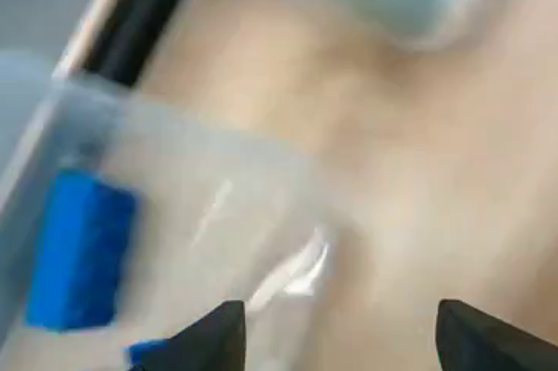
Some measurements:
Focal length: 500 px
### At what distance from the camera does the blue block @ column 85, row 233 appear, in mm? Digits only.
209

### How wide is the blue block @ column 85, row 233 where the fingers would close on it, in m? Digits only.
0.036

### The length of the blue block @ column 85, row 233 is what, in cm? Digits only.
6.5

